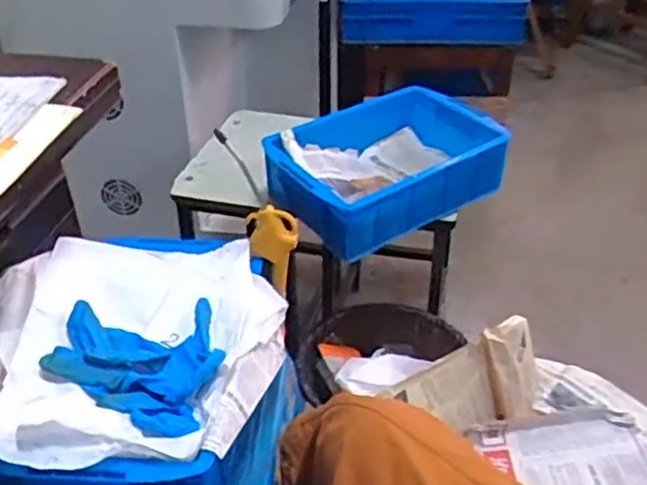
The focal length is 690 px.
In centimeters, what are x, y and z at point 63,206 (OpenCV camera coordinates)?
(-31.9, -4.4, 85.0)

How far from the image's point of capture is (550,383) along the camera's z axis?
44.98 inches

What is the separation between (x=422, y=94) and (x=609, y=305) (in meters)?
0.733

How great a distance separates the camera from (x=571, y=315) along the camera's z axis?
1521 millimetres

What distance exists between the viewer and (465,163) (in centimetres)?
105.4

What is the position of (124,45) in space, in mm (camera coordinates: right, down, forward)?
(-397, -393, 1385)

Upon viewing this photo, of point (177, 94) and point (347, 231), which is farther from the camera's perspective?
point (177, 94)

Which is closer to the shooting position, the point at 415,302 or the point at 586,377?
the point at 586,377

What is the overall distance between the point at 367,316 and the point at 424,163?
29.0cm

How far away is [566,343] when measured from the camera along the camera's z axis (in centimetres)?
148.0

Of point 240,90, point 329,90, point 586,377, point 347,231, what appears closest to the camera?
point 347,231

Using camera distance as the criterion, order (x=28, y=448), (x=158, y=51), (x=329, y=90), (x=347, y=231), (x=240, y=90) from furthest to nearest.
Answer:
(x=329, y=90)
(x=240, y=90)
(x=158, y=51)
(x=347, y=231)
(x=28, y=448)

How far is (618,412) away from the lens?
1.116m

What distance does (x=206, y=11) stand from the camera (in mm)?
1267

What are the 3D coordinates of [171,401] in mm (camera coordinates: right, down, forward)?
(-146, 154, 669)

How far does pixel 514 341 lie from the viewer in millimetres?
1065

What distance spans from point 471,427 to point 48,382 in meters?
0.603

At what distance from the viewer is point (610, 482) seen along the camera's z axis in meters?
1.045

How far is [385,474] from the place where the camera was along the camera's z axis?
1.787 feet

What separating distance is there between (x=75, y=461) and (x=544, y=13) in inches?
96.91

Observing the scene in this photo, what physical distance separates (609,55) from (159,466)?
8.209 ft

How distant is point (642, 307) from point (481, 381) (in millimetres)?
714

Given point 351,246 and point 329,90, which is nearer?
point 351,246
